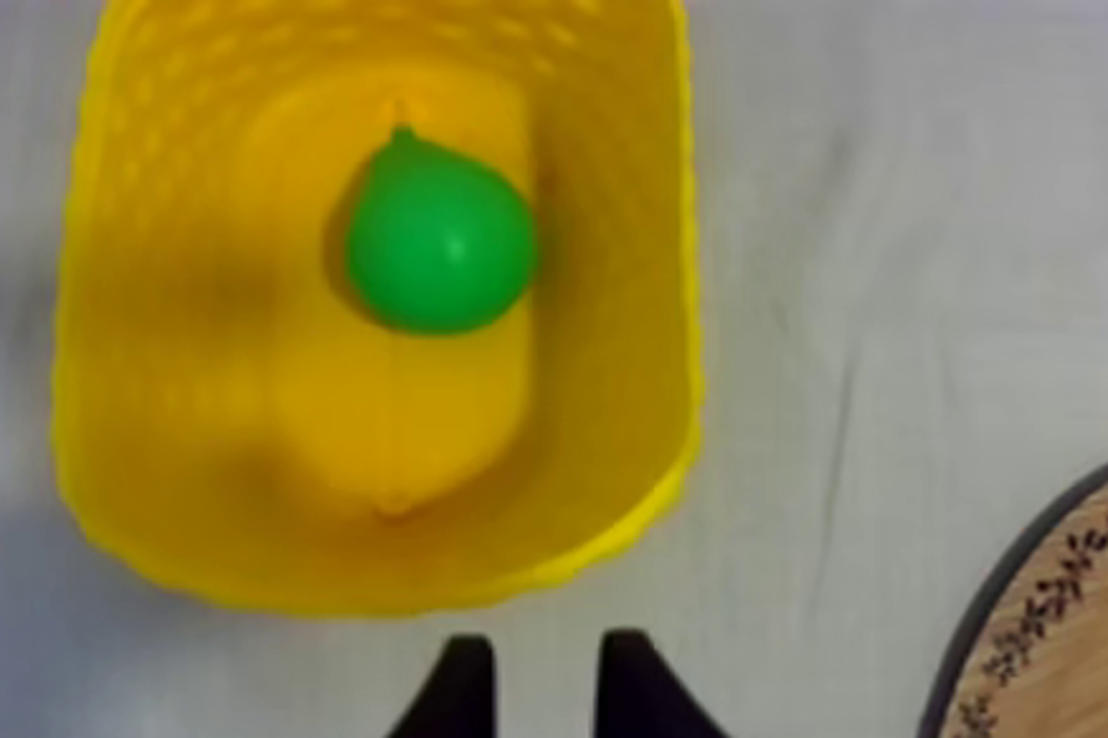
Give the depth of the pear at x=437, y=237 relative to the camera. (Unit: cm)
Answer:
Approximately 32.5 cm.
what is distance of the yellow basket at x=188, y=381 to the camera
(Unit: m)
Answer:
Approximately 0.337 m.
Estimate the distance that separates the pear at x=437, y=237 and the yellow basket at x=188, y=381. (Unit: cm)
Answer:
Approximately 10.3 cm.
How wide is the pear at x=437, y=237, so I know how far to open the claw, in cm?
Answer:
Approximately 6.8 cm.
